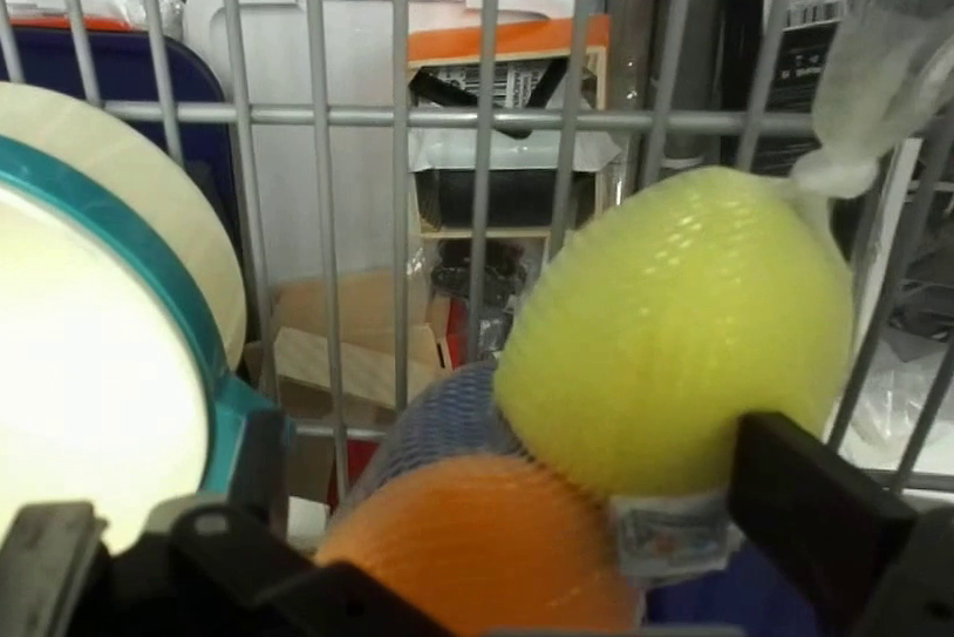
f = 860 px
[request] After a horizontal flip of the picture, would the orange toy at pixel [476, 535] sit further to the left or right than the white label at pixel [674, 541]?
[reply] right
[request] If a finger tracing straight across the picture must touch the orange toy at pixel [476, 535] before the white label at pixel [674, 541], does it start from the left or right?
[reply] left
